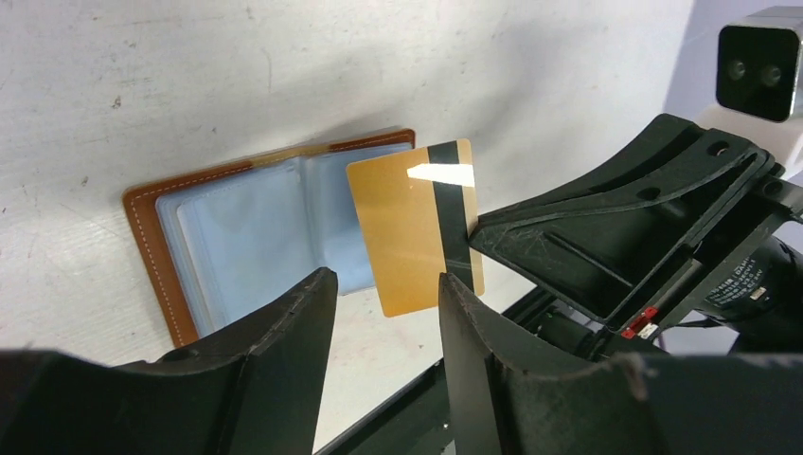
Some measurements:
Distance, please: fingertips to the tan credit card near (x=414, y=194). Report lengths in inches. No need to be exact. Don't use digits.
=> two inches
